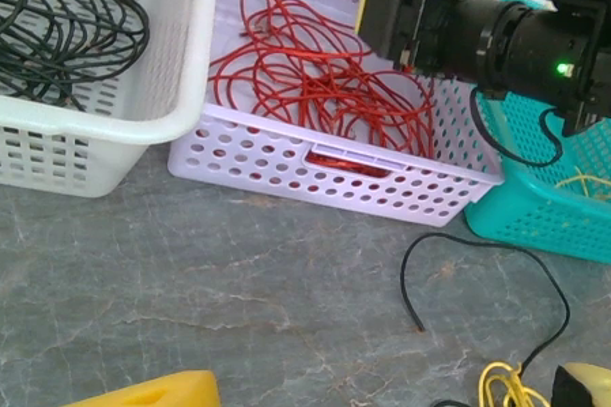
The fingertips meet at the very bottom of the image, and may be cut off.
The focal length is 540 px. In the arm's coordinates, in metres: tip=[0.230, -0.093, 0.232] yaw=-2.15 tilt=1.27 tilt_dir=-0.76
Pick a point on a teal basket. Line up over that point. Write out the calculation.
Teal basket: at (603, 236)
Spot straight below the gripper: below the picture
Error right in the picture ≈ 0.311 m
Error up in the picture ≈ 0.273 m
Picture right, in the arm's axes = (cos(yaw), sin(yaw)) = (cos(-2.15), sin(-2.15)) = (-0.547, -0.837)
Picture up, in the arm's axes = (-sin(yaw), cos(yaw)) = (0.837, -0.547)
Move = error right · picture right + error up · picture up = 0.311 · (-0.547, -0.837) + 0.273 · (0.837, -0.547) = (0.058, -0.410) m
Target = tip + move = (0.230, -0.093) + (0.058, -0.410) = (0.288, -0.503) m
Length of the move = √(0.058² + (-0.410)²) = 0.414 m
Lined up to begin with (within 0.02 m)? 0.414 ≥ 0.02, so no
